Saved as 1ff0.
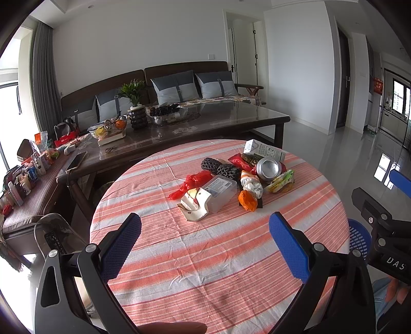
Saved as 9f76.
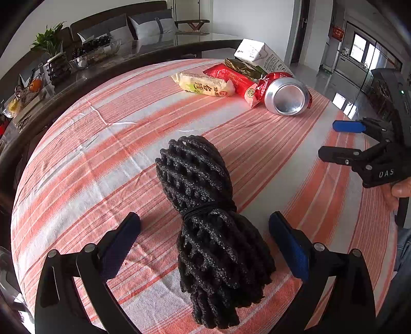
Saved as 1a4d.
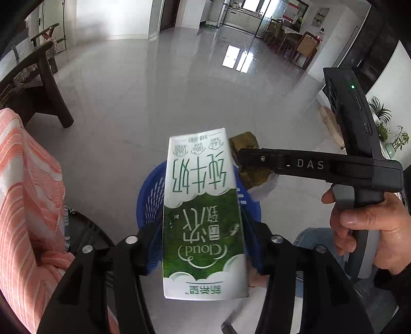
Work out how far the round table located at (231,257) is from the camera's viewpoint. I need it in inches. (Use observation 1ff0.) 9.4
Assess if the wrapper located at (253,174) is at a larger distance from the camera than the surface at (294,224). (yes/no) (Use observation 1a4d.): no
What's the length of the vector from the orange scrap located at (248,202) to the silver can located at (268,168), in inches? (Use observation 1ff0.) 4.7
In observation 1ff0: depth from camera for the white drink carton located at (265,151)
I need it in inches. 16.4
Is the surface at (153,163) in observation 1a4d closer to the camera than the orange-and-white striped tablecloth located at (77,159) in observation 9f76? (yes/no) no
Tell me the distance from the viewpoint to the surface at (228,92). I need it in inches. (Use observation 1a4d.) 40.1
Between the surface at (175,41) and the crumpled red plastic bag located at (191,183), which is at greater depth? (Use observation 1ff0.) surface at (175,41)
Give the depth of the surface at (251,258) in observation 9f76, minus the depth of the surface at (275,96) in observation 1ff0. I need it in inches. -100.8
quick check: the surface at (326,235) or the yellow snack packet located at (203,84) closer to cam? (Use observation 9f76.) surface at (326,235)
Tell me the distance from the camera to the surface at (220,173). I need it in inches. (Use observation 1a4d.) 4.1
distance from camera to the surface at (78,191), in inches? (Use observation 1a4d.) 18.5
